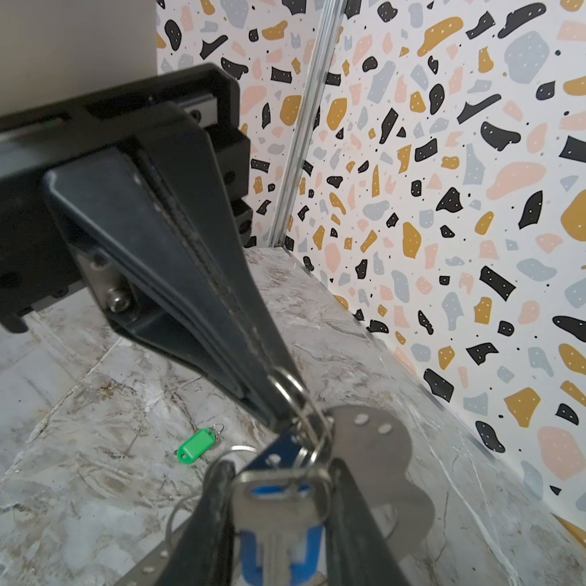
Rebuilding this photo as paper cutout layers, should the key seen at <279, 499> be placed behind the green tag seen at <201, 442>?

no

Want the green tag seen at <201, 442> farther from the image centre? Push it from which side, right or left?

right

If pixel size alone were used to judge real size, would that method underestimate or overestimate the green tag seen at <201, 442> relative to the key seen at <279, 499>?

underestimate

